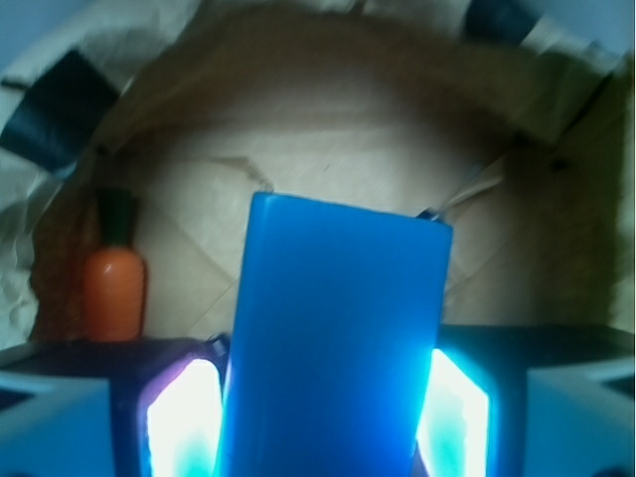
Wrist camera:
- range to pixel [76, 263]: 166 mm
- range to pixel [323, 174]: 185 mm
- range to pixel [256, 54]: 154 mm
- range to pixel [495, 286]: 177 mm
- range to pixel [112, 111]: 116 mm
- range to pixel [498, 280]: 177 mm
